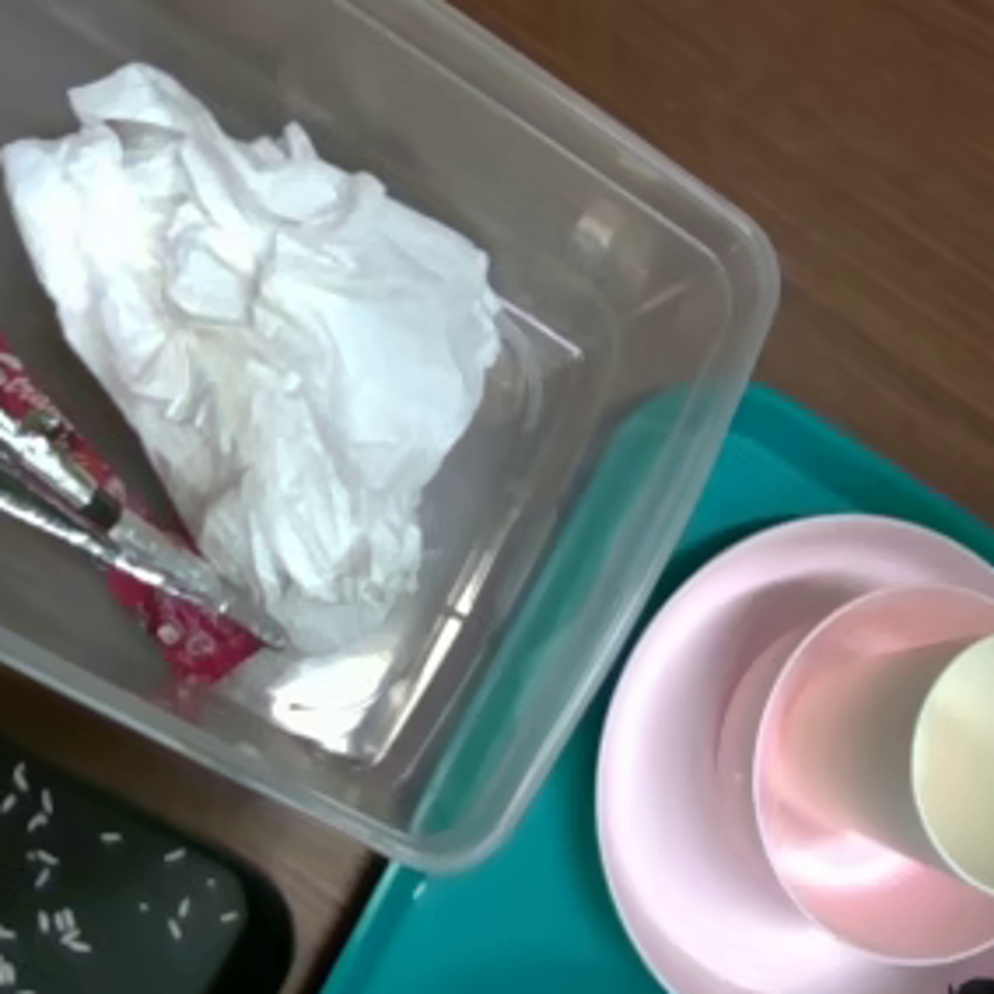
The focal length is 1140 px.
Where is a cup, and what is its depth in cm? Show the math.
Position in the image: (967, 754)
Opposite edges: (962, 638), (962, 880)
Apparent span = 880 - 638 = 242 px
True span ≈ 6.7 cm
Distance = focal length * true span / apparent span = 1140 * 6.7 / 242 = 31.6 cm
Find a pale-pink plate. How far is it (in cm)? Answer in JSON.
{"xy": [782, 988], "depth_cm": 39.2}
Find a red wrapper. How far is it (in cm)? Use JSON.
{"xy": [204, 642], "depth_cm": 34.3}
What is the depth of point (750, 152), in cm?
40.3
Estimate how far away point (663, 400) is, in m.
0.332
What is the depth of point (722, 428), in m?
0.289
